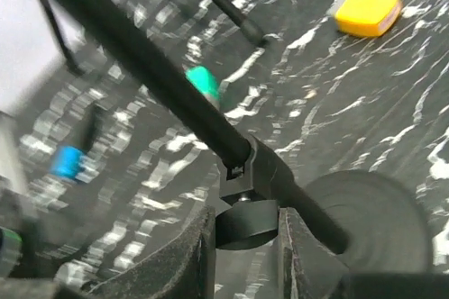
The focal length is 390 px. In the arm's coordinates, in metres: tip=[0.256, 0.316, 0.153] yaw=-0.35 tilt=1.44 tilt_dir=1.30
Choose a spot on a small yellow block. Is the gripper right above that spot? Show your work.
Small yellow block: at (366, 14)
Spot straight below the gripper: (249, 215)
Error right in the picture ≈ 0.040 m
Error up in the picture ≈ 0.216 m
Picture right, in the arm's axes = (cos(yaw), sin(yaw)) = (cos(-0.35), sin(-0.35)) = (0.939, -0.343)
Picture up, in the arm's axes = (-sin(yaw), cos(yaw)) = (0.343, 0.939)
Move = error right × picture right + error up × picture up = 0.040 × (0.939, -0.343) + 0.216 × (0.343, 0.939) = (0.112, 0.189) m
Goal = tip + move = (0.256, 0.316) + (0.112, 0.189) = (0.368, 0.505) m
Length of the move = √(0.112² + 0.189²) = 0.220 m
Lined up (within 0.02 m)? 0.220 ≥ 0.02, so no
